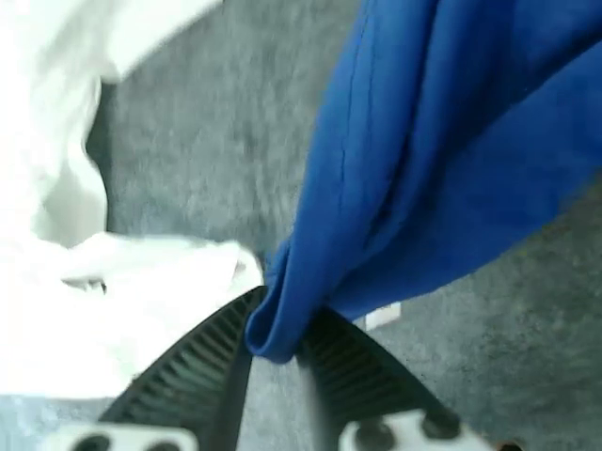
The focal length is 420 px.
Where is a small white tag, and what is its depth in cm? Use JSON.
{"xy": [383, 317], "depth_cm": 22.8}
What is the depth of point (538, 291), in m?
0.216
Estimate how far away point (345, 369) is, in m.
0.098
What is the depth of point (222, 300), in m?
0.217
